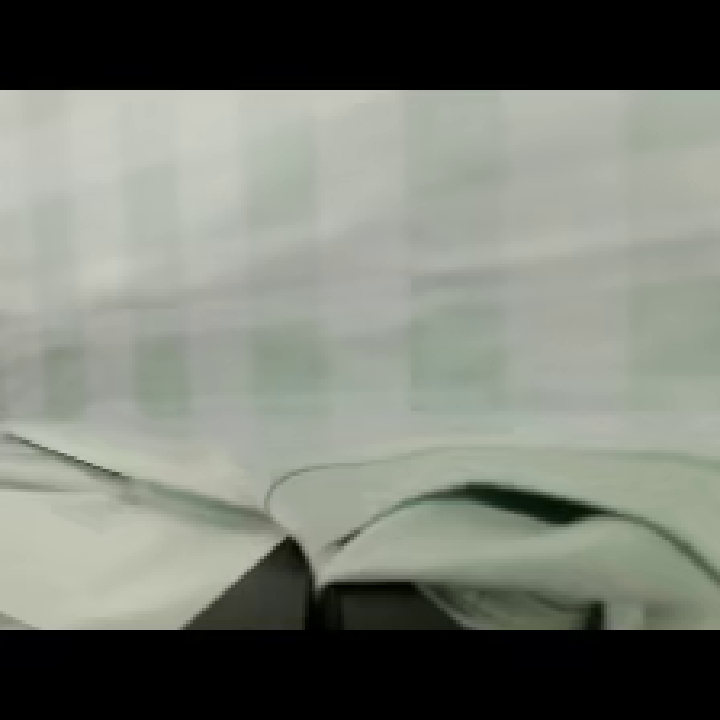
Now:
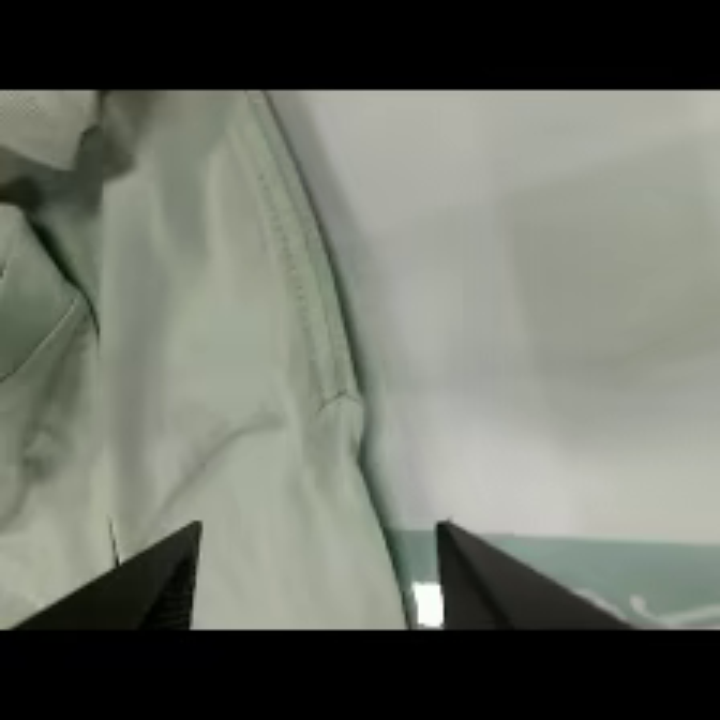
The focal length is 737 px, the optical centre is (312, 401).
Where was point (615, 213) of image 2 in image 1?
out of view
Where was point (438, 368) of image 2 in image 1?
out of view
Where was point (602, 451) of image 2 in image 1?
out of view
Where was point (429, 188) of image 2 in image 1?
out of view
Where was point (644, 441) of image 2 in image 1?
out of view
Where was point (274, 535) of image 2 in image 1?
out of view
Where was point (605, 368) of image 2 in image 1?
out of view
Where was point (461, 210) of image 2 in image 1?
out of view
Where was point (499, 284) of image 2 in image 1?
out of view
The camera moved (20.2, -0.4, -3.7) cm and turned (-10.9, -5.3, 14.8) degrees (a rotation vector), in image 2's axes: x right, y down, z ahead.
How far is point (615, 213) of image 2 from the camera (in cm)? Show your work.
Match in image 1: out of view, so can't triangulate
Depth by eye: about 14.7 cm
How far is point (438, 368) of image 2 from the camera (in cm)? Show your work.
Match in image 1: out of view, so can't triangulate
Depth by eye: about 18.5 cm
